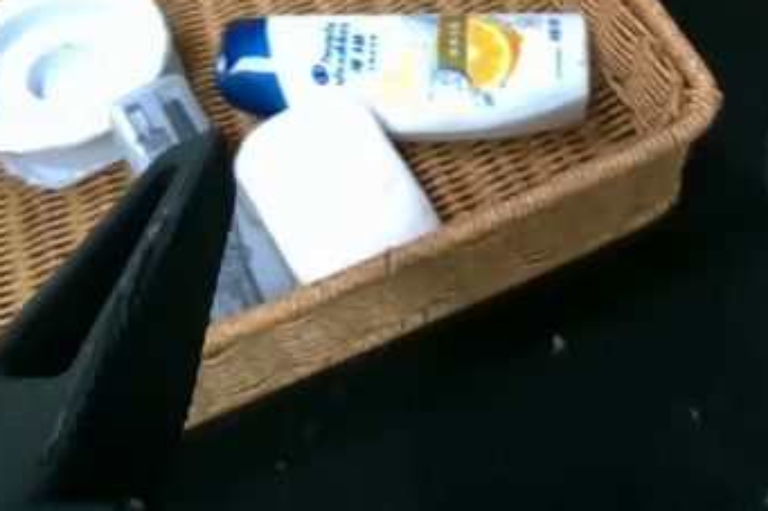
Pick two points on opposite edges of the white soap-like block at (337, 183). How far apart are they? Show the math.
Physical size ≈ 6.1 cm
Edge pixels: (267, 230), (395, 146)
Apparent size = √((395 − 267)² + (230 − 146)²) = 153 px
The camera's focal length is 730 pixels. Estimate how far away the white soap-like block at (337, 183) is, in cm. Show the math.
Distance = focal length × physical size ÷ apparent size = 730 × 6.1 ÷ 153 = 29.1 cm
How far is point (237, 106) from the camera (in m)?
0.332
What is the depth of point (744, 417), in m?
0.270
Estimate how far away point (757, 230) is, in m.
0.308
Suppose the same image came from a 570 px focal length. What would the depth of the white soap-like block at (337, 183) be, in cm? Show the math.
Distance = focal length × physical size ÷ apparent size = 570 × 6.1 ÷ 153 = 22.7 cm
